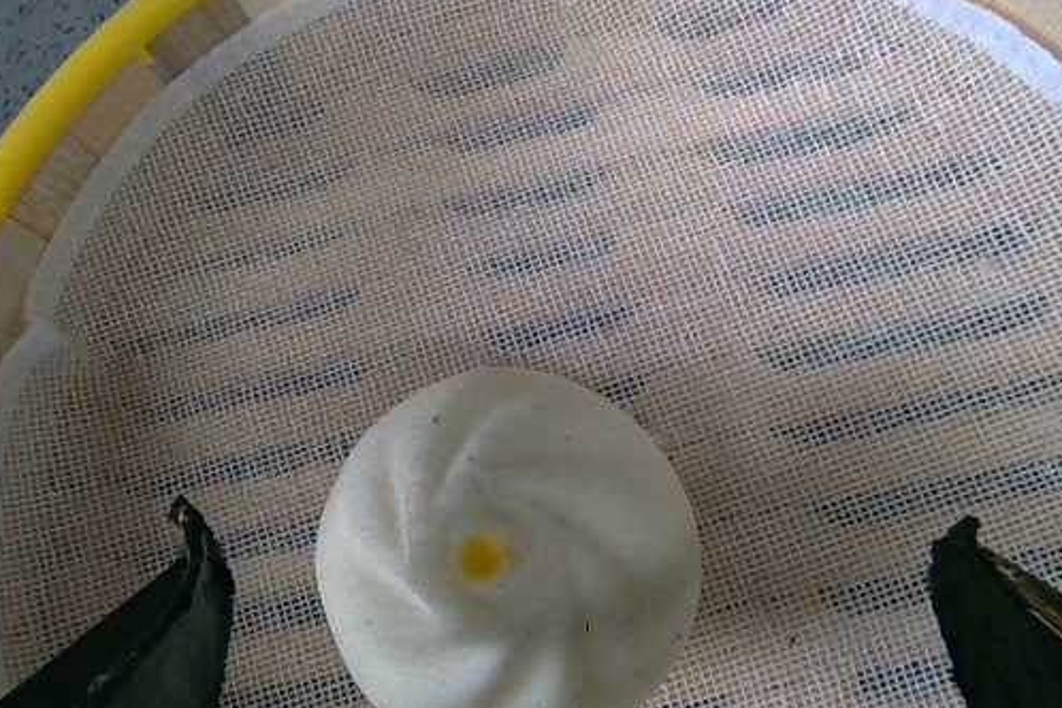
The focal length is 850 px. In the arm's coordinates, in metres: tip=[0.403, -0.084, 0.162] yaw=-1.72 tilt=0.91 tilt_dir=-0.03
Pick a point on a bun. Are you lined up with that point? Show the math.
Bun: at (510, 591)
Going straight down, the gripper lands at: (574, 580)
Error right in the image ≈ -0.008 m
Error up in the image ≈ -0.001 m
Image right, in the arm's axes = (cos(yaw), sin(yaw)) = (cos(-1.72), sin(-1.72)) = (-0.149, -0.989)
Image up, in the arm's axes = (-sin(yaw), cos(yaw)) = (0.989, -0.149)
Move = error right · image right + error up · image up = -0.008 · (-0.149, -0.989) + (-0.001) · (0.989, -0.149) = (0.000, 0.008) m
Goal = tip + move = (0.403, -0.084) + (0.000, 0.008) = (0.403, -0.076) m
Distance to move = √(0.000² + 0.008²) = 0.008 m
Lined up (within 0.02 m)? 0.008 < 0.02, so yes
